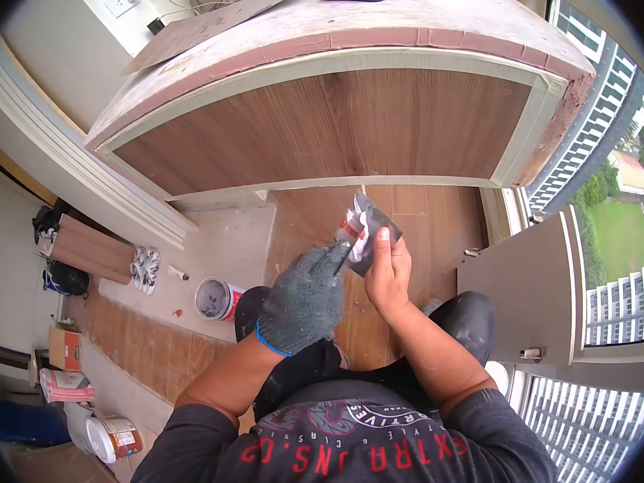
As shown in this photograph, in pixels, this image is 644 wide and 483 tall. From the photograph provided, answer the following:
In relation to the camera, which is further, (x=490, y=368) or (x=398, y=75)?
(x=490, y=368)

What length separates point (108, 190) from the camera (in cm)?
71.7

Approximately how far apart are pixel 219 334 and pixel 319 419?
89.1 centimetres

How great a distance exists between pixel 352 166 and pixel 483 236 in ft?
2.489

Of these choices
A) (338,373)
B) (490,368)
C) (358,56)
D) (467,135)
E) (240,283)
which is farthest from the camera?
(240,283)

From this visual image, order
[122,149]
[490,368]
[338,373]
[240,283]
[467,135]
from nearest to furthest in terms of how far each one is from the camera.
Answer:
[467,135] → [122,149] → [338,373] → [490,368] → [240,283]

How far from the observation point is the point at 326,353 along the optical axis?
47.9 cm

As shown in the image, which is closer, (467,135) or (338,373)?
(467,135)

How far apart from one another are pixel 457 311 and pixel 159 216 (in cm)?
122.3

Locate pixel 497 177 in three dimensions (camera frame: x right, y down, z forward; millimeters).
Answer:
(265, -97, 293)

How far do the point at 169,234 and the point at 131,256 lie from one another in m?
0.414

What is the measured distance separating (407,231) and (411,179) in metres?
0.623

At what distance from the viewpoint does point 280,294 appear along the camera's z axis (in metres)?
0.293

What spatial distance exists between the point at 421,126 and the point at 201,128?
0.280m

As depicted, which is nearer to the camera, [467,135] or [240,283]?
[467,135]

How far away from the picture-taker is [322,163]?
0.345m

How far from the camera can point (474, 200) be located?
0.898 m

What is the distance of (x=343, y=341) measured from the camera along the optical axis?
853 millimetres

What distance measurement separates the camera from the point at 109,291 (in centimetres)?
124.9

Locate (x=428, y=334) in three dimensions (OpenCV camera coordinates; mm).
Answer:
(159, 136, 323)

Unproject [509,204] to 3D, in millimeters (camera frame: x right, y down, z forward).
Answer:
(636, -126, 653)

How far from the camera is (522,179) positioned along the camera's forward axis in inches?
11.28

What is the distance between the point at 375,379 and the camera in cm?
42.1
